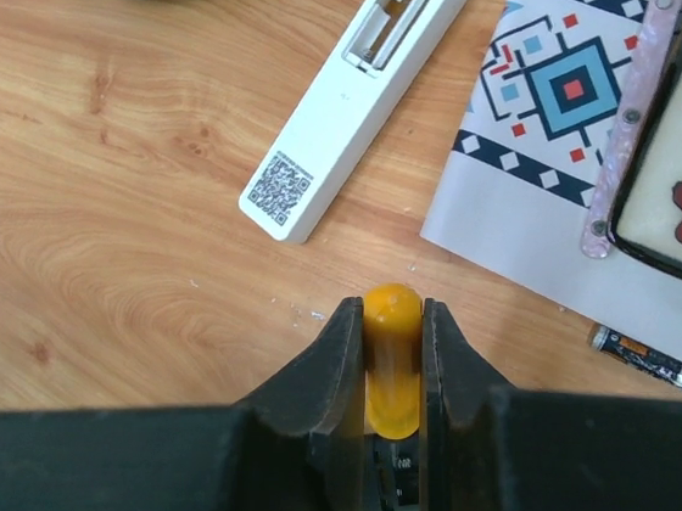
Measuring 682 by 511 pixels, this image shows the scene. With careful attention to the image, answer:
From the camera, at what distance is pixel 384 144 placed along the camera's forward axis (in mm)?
254

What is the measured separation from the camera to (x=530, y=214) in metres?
0.214

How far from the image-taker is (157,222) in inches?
12.31

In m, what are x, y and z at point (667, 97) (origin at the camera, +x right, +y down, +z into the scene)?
(0.121, -0.058, 0.181)

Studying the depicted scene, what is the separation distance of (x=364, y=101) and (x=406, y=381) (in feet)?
0.479

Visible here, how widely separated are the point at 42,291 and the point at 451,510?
35.5 cm

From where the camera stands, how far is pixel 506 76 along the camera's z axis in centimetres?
22.0

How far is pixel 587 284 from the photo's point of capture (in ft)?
0.668

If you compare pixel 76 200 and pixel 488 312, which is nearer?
pixel 488 312

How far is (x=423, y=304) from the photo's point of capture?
13.2cm

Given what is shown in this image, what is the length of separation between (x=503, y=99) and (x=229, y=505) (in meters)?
0.214

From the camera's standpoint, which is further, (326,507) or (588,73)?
(588,73)

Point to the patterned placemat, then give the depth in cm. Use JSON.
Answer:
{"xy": [562, 208], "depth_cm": 21.0}

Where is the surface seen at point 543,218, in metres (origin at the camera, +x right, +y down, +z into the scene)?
(0.086, -0.016, 0.212)

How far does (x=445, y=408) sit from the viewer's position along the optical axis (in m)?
0.073

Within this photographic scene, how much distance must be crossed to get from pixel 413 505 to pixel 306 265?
122 mm

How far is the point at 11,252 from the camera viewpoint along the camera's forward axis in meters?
0.366

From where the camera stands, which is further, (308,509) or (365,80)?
(365,80)

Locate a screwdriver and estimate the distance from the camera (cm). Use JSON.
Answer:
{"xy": [392, 385], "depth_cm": 13.4}
